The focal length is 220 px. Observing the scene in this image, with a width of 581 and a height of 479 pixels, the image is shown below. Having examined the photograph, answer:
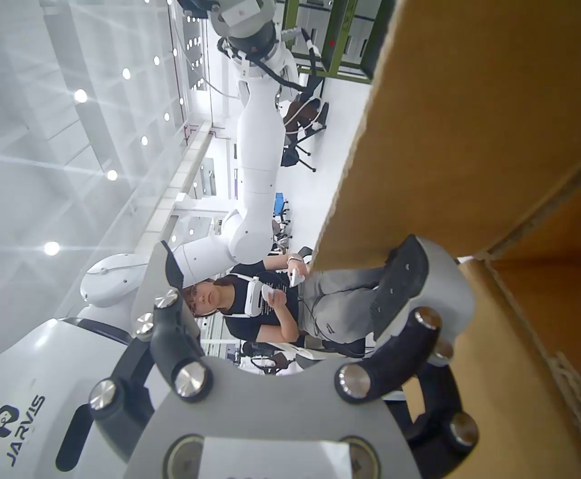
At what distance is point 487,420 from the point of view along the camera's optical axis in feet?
0.363

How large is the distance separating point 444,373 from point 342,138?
2.402m

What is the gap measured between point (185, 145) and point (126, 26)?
2783 millimetres

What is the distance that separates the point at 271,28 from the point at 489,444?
1.370 ft

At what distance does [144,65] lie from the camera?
14.861 feet

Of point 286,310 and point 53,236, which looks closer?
point 286,310

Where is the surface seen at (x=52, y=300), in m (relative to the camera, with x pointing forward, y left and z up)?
(3.018, 3.464, -1.031)

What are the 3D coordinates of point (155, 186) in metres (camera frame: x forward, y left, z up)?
(5.709, 3.439, 1.224)

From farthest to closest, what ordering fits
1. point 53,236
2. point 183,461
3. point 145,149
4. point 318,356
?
point 145,149 > point 53,236 > point 318,356 > point 183,461

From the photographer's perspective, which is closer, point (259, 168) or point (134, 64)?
point (259, 168)

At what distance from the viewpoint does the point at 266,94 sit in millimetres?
327

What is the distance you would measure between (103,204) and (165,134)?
8.454 ft

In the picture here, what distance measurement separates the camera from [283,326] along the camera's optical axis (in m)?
0.990

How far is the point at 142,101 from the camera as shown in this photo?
475.3cm

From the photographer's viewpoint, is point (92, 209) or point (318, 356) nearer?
point (318, 356)

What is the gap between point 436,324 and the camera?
63 mm

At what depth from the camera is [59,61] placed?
2.951 meters

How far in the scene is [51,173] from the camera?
3349 millimetres

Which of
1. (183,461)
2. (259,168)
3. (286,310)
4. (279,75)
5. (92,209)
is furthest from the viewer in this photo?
(92,209)

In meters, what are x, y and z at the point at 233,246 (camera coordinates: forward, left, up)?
(0.482, 0.113, -0.032)

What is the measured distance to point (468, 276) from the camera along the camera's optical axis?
0.138 meters

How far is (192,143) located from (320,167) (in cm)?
475.4

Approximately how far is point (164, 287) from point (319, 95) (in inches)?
126.25
